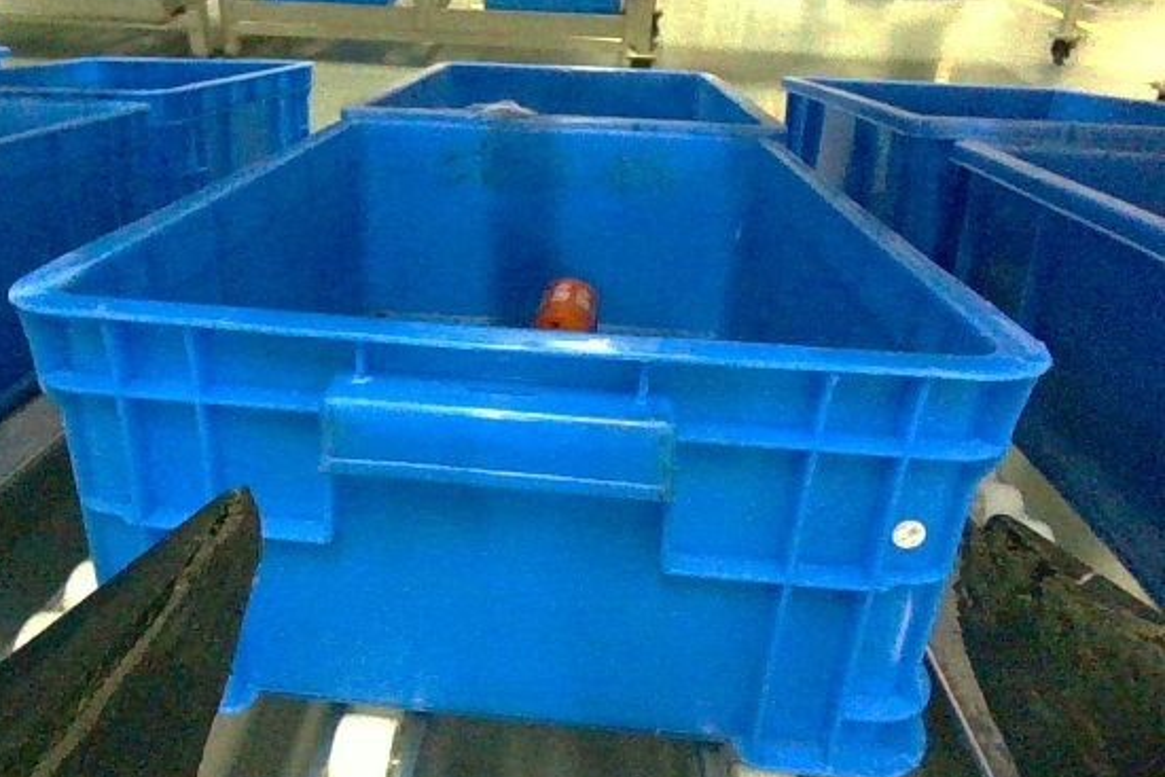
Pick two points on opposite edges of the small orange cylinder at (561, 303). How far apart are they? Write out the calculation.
Real size: about 4.2 cm
Opposite edges: (540, 302), (595, 306)
Size in the image = sqrt((595 - 540)^2 + (306 - 302)^2) = 55 px
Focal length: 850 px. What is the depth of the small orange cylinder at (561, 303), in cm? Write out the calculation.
Depth = focal length * real size / size in the image = 850 * 4.2 / 55 = 64.9 cm
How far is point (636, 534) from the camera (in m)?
0.279
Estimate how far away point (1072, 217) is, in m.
0.478
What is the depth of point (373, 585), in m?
0.299
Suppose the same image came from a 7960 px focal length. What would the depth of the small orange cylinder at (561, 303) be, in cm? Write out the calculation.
Depth = focal length * real size / size in the image = 7960 * 4.2 / 55 = 607.9 cm
